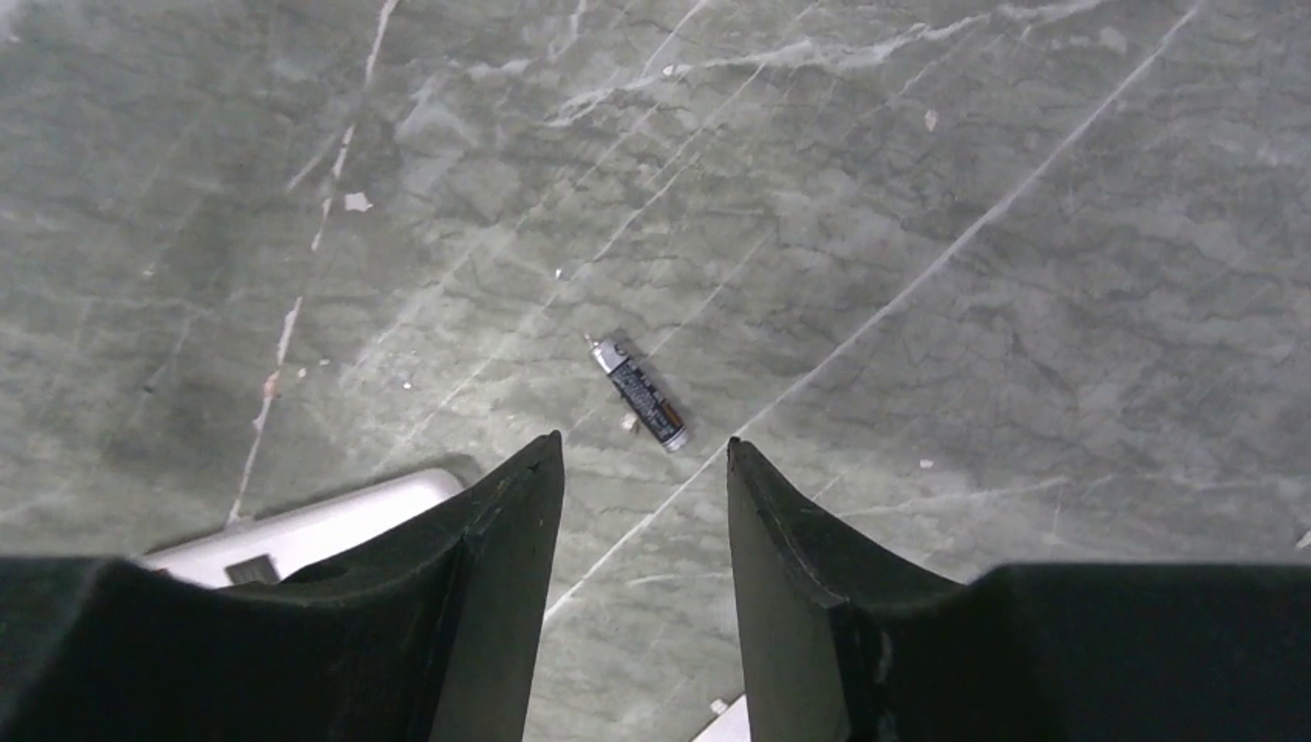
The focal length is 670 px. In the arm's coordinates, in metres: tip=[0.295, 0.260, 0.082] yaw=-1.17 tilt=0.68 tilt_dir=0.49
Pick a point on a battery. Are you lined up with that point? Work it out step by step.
Battery: pixel (634, 385)
Where the gripper would land if lowered straight down: (668, 383)
Gap right in the image: about -0.009 m
Gap up in the image: about 0.001 m
Image right, in the arm's axes = (cos(yaw), sin(yaw)) = (cos(-1.17), sin(-1.17)) = (0.390, -0.921)
Image up, in the arm's axes = (-sin(yaw), cos(yaw)) = (0.921, 0.390)
Move = gap right * image right + gap up * image up = -0.009 * (0.390, -0.921) + 0.001 * (0.921, 0.390) = (-0.003, 0.009) m
Goal = tip + move = (0.295, 0.260) + (-0.003, 0.009) = (0.292, 0.269) m
Length of the move = sqrt((-0.003)^2 + 0.009^2) = 0.009 m
Lined up (within 0.02 m)? 0.009 < 0.02, so yes
